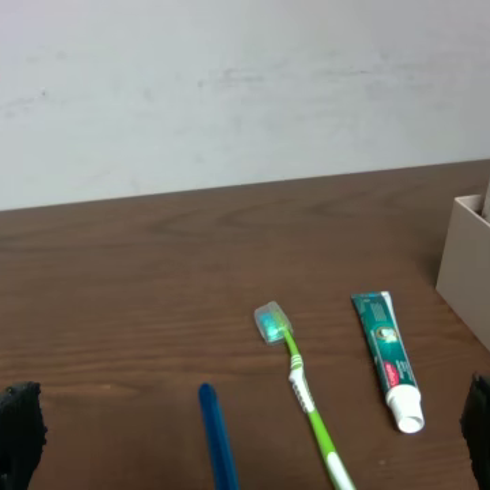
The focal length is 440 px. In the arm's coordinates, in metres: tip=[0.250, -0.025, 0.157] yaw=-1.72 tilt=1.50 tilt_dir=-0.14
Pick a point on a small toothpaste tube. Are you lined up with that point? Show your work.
Small toothpaste tube: at (372, 304)
Spot straight below the gripper: below the image
Gap right in the image ≈ 0.100 m
Gap up in the image ≈ 0.228 m
Image right, in the arm's axes = (cos(yaw), sin(yaw)) = (cos(-1.72), sin(-1.72)) = (-0.149, -0.989)
Image up, in the arm's axes = (-sin(yaw), cos(yaw)) = (0.989, -0.149)
Move = gap right · image right + gap up · image up = 0.100 · (-0.149, -0.989) + 0.228 · (0.989, -0.149) = (0.211, -0.133) m
Goal = tip + move = (0.250, -0.025) + (0.211, -0.133) = (0.461, -0.158) m
Length of the move = √(0.211² + (-0.133)²) = 0.249 m
Lined up (within 0.02 m)? 0.249 ≥ 0.02, so no
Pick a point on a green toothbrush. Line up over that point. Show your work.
Green toothbrush: at (272, 321)
Spot straight below the gripper: below the image
Gap right in the image ≈ 0.017 m
Gap up in the image ≈ 0.217 m
Image right, in the arm's axes = (cos(yaw), sin(yaw)) = (cos(-1.72), sin(-1.72)) = (-0.149, -0.989)
Image up, in the arm's axes = (-sin(yaw), cos(yaw)) = (0.989, -0.149)
Move = gap right · image right + gap up · image up = 0.017 · (-0.149, -0.989) + 0.217 · (0.989, -0.149) = (0.212, -0.049) m
Goal = tip + move = (0.250, -0.025) + (0.212, -0.049) = (0.462, -0.074) m
Length of the move = √(0.212² + (-0.049)²) = 0.218 m
Lined up already (within 0.02 m)? 0.218 ≥ 0.02, so no
